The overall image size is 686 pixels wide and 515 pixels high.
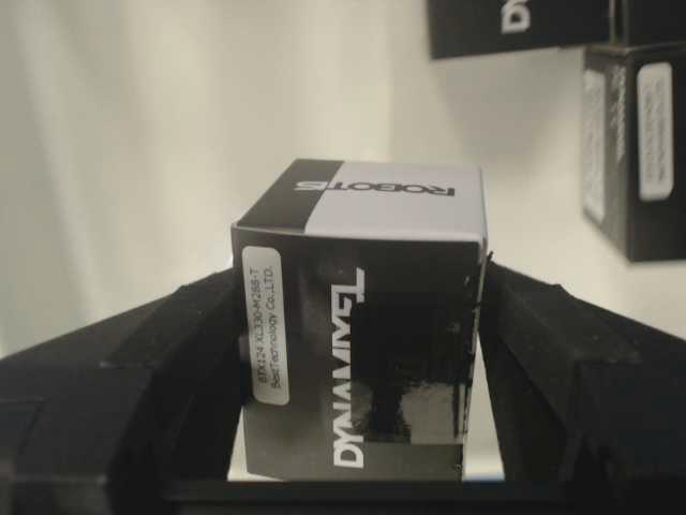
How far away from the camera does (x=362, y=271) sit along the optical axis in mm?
125

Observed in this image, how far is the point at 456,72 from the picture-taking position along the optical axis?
0.801 feet

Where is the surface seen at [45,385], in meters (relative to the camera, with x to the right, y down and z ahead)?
(-0.035, 0.014, 0.083)

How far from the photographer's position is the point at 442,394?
0.433ft

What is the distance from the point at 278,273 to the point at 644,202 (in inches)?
4.80

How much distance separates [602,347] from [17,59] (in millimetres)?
241

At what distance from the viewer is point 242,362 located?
140mm

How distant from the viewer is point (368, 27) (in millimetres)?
243

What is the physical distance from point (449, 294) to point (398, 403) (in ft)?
0.084

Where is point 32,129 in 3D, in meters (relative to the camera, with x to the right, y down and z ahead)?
(-0.117, -0.053, 0.265)

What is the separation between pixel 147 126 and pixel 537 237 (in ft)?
0.498

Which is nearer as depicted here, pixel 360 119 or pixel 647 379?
pixel 647 379

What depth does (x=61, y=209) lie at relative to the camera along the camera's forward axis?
0.903 feet

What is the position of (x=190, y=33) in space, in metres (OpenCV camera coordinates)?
(-0.053, -0.084, 0.249)

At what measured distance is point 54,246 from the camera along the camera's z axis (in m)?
0.281

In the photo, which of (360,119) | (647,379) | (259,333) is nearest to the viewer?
(647,379)

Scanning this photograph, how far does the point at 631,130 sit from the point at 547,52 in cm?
5.9

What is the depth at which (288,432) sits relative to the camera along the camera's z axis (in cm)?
14.4

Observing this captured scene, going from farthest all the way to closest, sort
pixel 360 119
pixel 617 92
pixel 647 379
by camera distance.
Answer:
1. pixel 360 119
2. pixel 617 92
3. pixel 647 379

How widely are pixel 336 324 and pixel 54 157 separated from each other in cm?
18.4

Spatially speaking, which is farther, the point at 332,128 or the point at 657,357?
the point at 332,128

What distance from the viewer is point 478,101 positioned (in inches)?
9.72
